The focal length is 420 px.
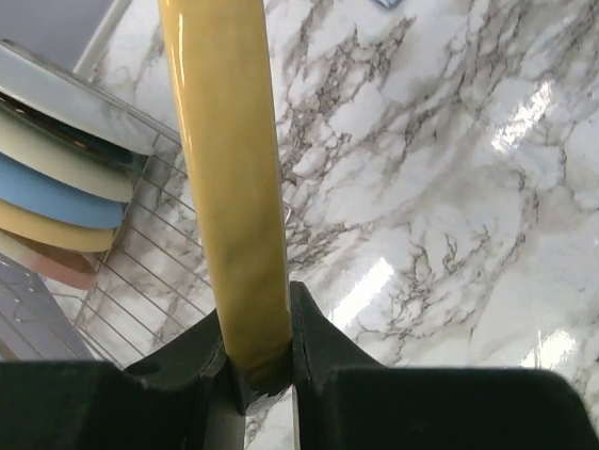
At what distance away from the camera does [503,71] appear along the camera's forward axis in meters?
0.365

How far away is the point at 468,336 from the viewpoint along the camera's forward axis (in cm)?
36.8

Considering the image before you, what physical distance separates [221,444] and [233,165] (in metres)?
0.051

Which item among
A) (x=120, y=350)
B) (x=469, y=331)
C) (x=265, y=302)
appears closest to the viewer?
(x=265, y=302)

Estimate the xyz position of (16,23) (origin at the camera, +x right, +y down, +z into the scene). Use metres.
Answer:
(-0.338, -0.240, 0.491)

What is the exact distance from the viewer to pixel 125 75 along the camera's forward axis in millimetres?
538

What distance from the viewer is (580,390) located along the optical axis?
0.334m

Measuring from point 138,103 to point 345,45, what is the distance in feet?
0.899

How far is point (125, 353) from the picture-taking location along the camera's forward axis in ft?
1.711

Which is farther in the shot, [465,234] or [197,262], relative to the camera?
[197,262]

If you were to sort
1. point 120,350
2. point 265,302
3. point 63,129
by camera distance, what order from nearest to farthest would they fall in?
point 265,302
point 63,129
point 120,350

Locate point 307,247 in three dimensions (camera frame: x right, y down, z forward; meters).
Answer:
(0.008, 0.024, 0.430)

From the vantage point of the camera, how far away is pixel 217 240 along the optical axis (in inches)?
3.14

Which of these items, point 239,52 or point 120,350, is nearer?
point 239,52

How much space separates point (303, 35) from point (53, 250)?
33.2cm

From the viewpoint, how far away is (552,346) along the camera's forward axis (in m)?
0.343

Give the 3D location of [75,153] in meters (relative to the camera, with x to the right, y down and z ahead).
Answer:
(-0.204, -0.065, 0.374)

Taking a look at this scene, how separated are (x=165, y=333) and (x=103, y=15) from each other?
16.88 inches

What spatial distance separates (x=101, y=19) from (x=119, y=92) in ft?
0.362

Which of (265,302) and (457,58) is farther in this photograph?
(457,58)

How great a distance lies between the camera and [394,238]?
396 millimetres

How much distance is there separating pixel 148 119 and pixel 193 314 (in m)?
0.242

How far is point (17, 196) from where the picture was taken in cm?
35.2
